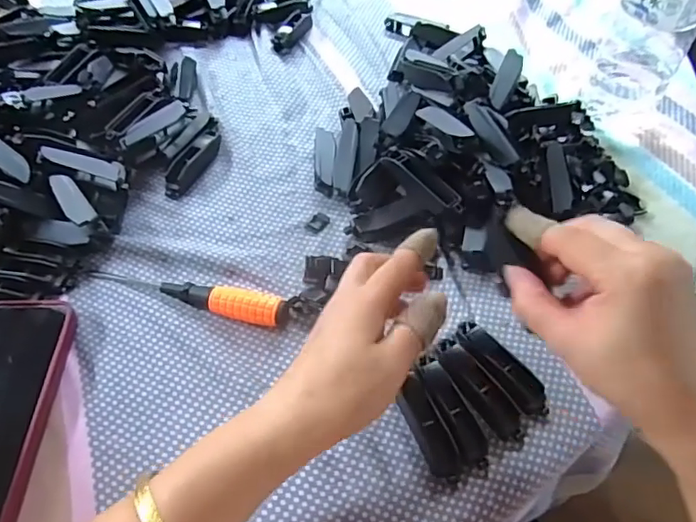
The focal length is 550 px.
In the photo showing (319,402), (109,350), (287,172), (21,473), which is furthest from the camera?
(287,172)

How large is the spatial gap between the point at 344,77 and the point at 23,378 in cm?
39.5

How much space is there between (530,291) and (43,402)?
1.005ft

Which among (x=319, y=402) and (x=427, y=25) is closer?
(x=319, y=402)

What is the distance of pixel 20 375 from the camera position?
357mm

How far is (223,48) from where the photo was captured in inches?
23.61

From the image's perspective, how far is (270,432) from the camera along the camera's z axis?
249 mm

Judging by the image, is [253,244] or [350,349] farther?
[253,244]

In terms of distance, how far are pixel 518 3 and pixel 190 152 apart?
0.427 m

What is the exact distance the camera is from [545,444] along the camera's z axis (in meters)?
0.339

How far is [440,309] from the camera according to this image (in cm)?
28.9

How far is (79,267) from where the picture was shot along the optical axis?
1.376 feet

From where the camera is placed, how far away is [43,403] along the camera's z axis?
13.78 inches

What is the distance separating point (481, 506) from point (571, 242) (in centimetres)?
16.1

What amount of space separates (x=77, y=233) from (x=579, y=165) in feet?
1.321

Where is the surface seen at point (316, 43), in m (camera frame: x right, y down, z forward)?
(-0.035, -0.242, 0.611)

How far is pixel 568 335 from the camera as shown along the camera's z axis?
0.877 ft

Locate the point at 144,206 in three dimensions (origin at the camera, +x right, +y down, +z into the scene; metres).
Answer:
(-0.171, -0.046, 0.462)

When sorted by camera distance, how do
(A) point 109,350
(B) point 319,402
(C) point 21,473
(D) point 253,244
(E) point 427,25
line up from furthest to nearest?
1. (E) point 427,25
2. (D) point 253,244
3. (A) point 109,350
4. (C) point 21,473
5. (B) point 319,402

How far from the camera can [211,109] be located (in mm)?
533

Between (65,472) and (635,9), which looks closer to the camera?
(65,472)

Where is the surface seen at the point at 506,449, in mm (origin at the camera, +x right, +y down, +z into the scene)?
(98, 116, 338)

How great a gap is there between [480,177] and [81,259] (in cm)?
31.4
